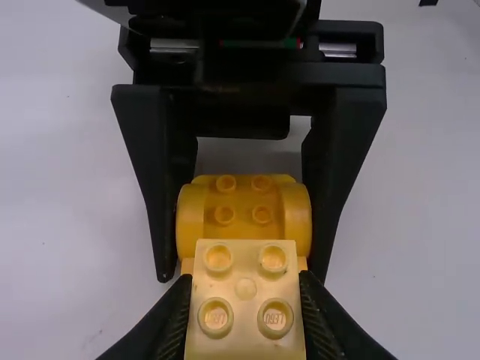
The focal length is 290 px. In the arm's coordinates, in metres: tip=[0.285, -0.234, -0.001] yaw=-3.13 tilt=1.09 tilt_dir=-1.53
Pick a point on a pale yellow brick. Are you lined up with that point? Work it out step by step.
Pale yellow brick: at (246, 300)
Going straight down, the gripper lands at: (247, 289)
Error right in the picture: about -0.001 m
Error up in the picture: about -0.005 m
Picture right, in the arm's axes = (cos(yaw), sin(yaw)) = (cos(-3.13), sin(-3.13)) = (-1.000, -0.012)
Picture up, in the arm's axes = (-sin(yaw), cos(yaw)) = (0.012, -1.000)
Move = error right * picture right + error up * picture up = -0.001 * (-1.000, -0.012) + (-0.005) * (0.012, -1.000) = (0.001, 0.005) m
Goal = tip + move = (0.285, -0.234) + (0.001, 0.005) = (0.286, -0.229) m
Length of the move = sqrt(0.001^2 + 0.005^2) = 0.005 m
Lined up (within 0.02 m)? 0.005 < 0.02, so yes
